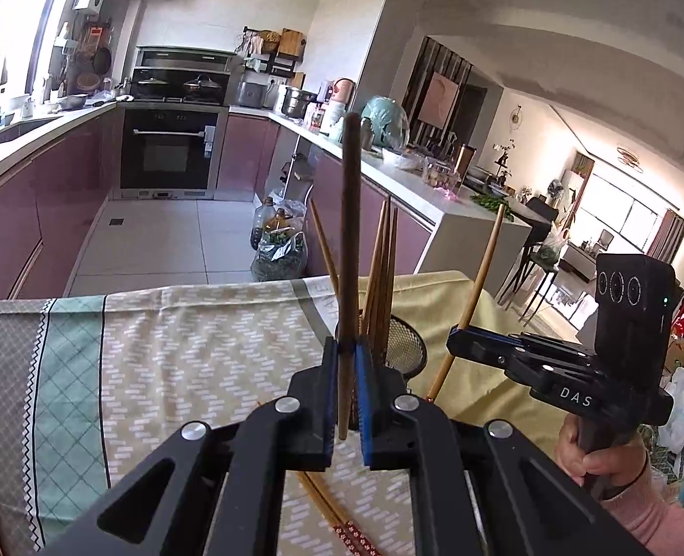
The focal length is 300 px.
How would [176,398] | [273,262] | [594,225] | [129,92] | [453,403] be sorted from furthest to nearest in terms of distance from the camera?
[594,225] > [129,92] > [273,262] > [453,403] > [176,398]

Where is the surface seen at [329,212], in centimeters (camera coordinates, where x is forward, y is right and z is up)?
(138.4, -5.6, 30.2)

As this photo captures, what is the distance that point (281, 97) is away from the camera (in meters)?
2.02

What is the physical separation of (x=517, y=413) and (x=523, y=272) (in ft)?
9.03

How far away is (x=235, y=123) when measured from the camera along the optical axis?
6.663 ft

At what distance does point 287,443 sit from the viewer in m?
0.07

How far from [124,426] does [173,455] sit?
0.24 m

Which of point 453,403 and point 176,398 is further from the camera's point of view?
point 453,403

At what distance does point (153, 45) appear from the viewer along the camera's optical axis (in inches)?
64.58

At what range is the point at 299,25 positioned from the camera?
2122mm

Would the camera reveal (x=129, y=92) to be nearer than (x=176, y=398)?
No

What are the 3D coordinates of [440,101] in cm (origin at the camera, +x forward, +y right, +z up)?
(325.2, 124.7, 223.2)

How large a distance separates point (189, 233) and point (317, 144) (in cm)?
102.9

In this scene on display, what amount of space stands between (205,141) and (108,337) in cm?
220.3

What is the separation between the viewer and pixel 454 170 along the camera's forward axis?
1063 millimetres

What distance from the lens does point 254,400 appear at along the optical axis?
0.937ft

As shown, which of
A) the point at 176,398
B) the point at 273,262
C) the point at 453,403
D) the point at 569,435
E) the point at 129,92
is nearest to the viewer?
the point at 569,435

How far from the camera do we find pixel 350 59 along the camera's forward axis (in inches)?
66.12

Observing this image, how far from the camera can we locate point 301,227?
1.66 meters

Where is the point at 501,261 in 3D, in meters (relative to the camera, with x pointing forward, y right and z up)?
(1.121, 0.649, 0.063)

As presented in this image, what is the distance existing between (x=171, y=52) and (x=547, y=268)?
3613 mm

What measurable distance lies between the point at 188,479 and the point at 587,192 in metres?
7.61

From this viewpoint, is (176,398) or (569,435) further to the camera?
(176,398)
